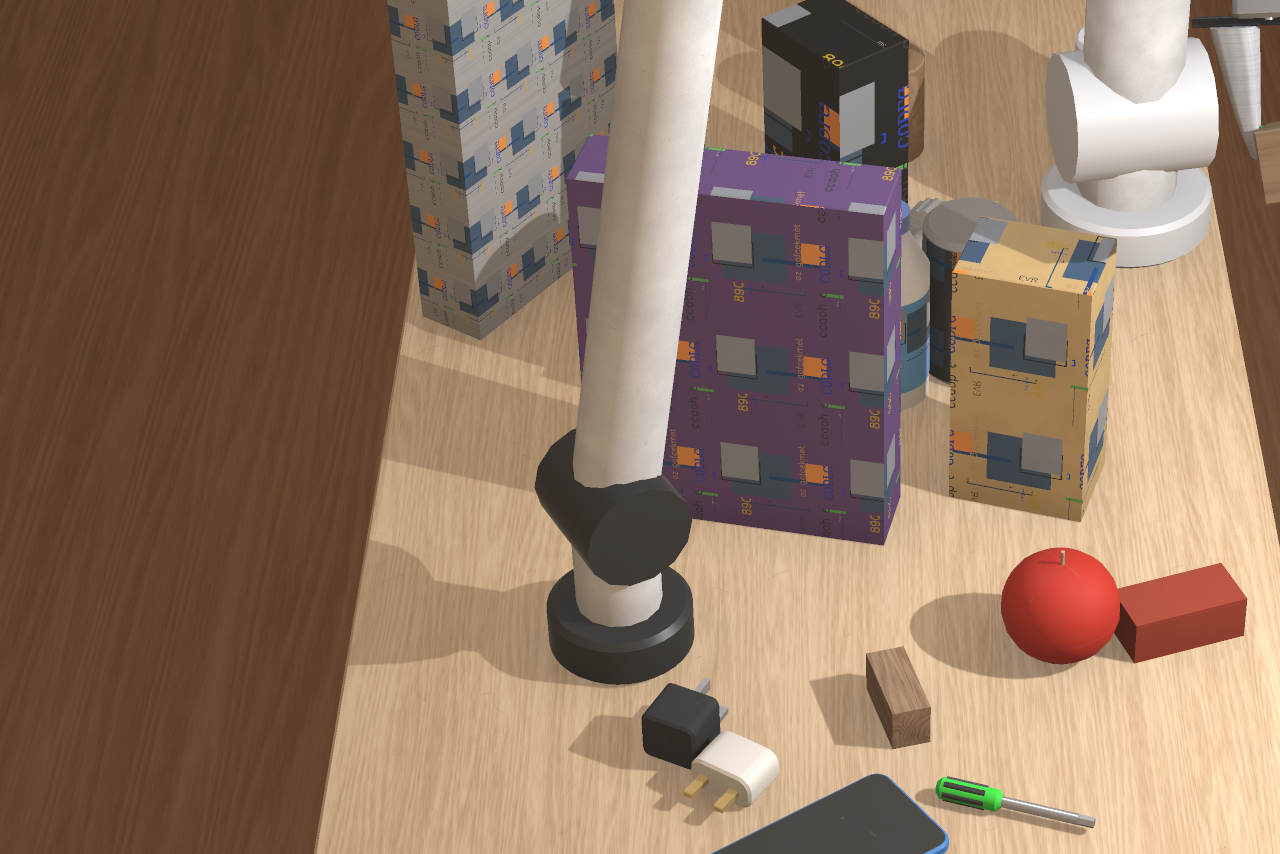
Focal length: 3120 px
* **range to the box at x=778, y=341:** 6.5 ft
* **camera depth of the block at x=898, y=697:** 6.3 ft
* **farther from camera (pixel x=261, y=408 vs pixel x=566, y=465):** pixel x=261, y=408
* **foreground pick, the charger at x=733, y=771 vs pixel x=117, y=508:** the charger at x=733, y=771
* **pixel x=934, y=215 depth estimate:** 7.1 ft
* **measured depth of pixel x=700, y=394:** 6.7 ft
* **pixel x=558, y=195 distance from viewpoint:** 7.5 ft
